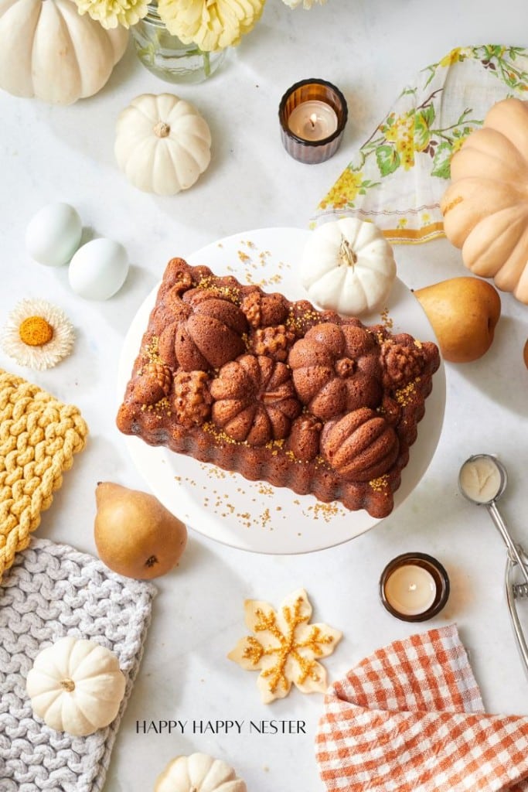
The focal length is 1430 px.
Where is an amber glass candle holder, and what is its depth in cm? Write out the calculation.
Location: (312, 121)
Edges: (308, 164), (316, 79)
Size in the image = sqrt((316 - 308)^2 + (164 - 79)^2) = 85 px
Physical size: about 7.4 cm
Distance from the camera = focal length * physical size / size in the image = 1430 * 7.4 / 85 = 124.5 cm
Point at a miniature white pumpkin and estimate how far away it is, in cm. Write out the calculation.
Location: (76, 687)
Edges: (42, 654), (109, 721)
Size in the image = sqrt((109 - 42)^2 + (721 - 654)^2) = 95 px
Physical size: about 7.6 cm
Distance from the camera = focal length * physical size / size in the image = 1430 * 7.6 / 95 = 114.4 cm
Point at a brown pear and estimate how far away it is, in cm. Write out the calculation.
Location: (136, 532)
Edges: (96, 489), (171, 568)
Size in the image = sqrt((171 - 96)^2 + (568 - 489)^2) = 109 px
Physical size: about 9.0 cm
Distance from the camera = focal length * physical size / size in the image = 1430 * 9.0 / 109 = 118.1 cm
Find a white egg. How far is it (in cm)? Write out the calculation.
Location: (54, 234)
Edges: (41, 263), (67, 203)
Size in the image = sqrt((67 - 41)^2 + (263 - 203)^2) = 65 px
Physical size: about 5.6 cm
Distance from the camera = focal length * physical size / size in the image = 1430 * 5.6 / 65 = 123.2 cm
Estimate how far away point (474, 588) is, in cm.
121.3
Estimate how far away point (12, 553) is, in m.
1.186
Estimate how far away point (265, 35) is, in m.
1.282
